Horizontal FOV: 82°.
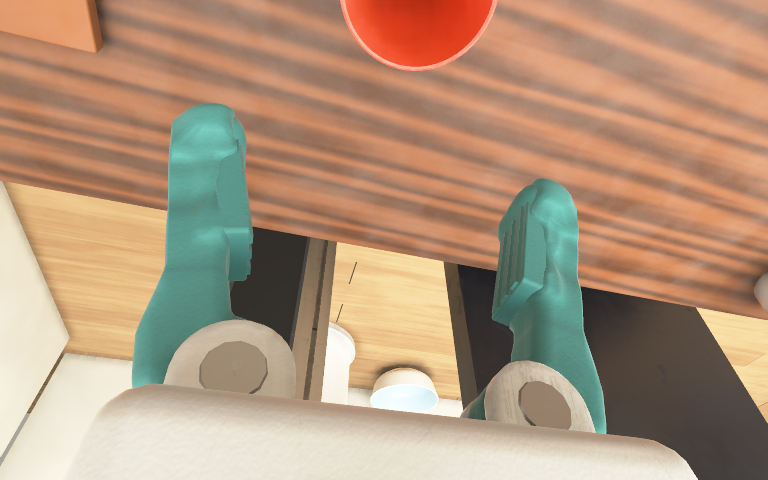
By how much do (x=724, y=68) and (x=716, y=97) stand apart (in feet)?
0.075

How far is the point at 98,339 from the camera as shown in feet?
6.318

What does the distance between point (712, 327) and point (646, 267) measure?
1835 mm

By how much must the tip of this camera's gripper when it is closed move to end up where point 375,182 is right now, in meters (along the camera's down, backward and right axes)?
(-0.032, -0.262, -0.007)

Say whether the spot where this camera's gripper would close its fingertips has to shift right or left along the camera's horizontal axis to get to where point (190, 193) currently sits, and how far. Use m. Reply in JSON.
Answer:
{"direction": "left", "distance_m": 0.039}

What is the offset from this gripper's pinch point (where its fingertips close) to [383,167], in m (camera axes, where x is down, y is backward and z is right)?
(-0.043, -0.251, 0.000)

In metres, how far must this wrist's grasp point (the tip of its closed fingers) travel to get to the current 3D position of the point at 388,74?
0.218

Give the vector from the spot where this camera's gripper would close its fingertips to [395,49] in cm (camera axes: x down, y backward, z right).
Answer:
(-7.7, -9.7, 0.6)

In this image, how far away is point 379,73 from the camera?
0.315 meters

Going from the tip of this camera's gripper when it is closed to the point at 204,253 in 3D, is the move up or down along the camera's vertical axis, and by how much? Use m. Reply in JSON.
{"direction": "down", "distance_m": 0.020}

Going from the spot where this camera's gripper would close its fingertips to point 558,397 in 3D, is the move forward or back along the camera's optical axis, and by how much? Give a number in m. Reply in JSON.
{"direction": "back", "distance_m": 0.047}

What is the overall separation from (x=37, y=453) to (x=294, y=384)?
7.472 ft

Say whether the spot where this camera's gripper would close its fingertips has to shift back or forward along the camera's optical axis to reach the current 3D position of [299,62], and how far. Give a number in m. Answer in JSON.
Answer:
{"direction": "forward", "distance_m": 0.187}

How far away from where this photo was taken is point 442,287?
5.502 feet

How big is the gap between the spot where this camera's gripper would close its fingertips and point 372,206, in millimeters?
282

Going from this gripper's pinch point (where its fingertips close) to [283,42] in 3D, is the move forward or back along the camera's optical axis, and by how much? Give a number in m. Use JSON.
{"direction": "forward", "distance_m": 0.177}

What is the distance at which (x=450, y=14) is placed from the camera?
9.16 inches

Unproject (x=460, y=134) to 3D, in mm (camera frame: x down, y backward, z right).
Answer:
(-84, -350, 61)

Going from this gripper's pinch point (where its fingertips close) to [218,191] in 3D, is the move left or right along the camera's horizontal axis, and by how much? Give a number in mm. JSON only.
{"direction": "left", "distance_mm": 33}

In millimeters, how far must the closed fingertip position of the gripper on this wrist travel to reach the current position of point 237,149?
40
